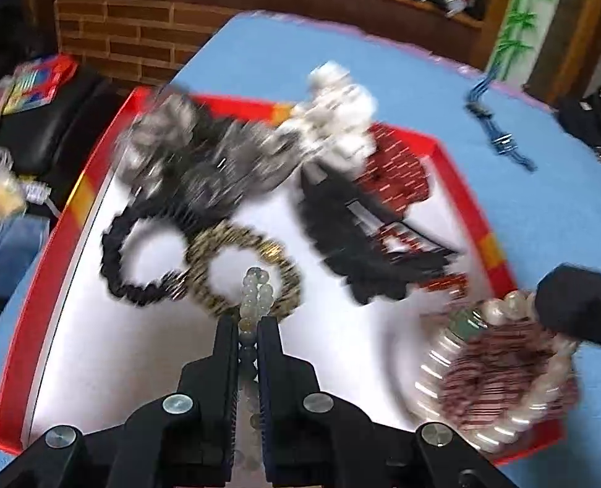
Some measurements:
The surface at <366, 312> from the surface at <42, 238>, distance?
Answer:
about 662mm
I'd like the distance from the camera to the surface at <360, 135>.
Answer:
about 223mm
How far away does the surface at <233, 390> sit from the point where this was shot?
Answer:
about 88mm
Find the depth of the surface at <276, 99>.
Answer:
about 368mm
